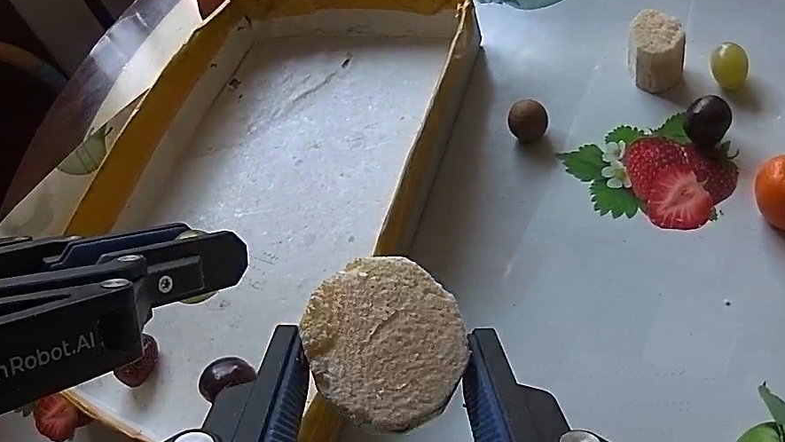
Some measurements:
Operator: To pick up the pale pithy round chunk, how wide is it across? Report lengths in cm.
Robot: About 3.3 cm
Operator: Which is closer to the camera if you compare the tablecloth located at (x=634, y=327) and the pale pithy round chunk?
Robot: The pale pithy round chunk
